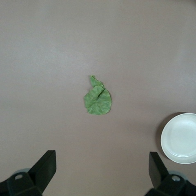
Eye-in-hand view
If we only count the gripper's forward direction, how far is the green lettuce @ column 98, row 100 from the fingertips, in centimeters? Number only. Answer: 42.8
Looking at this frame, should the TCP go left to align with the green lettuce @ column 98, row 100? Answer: yes
